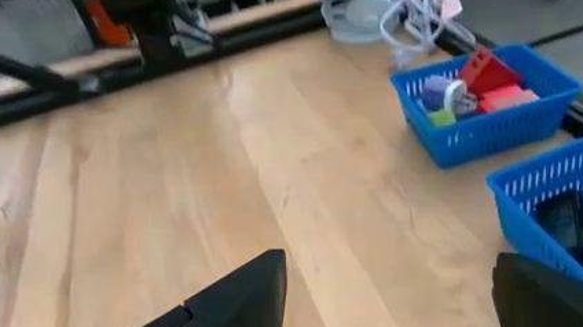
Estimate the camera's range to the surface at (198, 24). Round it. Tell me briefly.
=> The depth is 73 centimetres.
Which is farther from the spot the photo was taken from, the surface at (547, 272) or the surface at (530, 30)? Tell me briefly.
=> I'd go with the surface at (530, 30).
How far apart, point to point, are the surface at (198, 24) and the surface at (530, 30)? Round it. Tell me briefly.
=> Close to 224 centimetres.
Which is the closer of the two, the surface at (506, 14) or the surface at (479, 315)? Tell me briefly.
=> The surface at (479, 315) is closest.
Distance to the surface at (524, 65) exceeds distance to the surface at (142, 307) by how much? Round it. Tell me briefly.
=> It's 8 centimetres farther away.
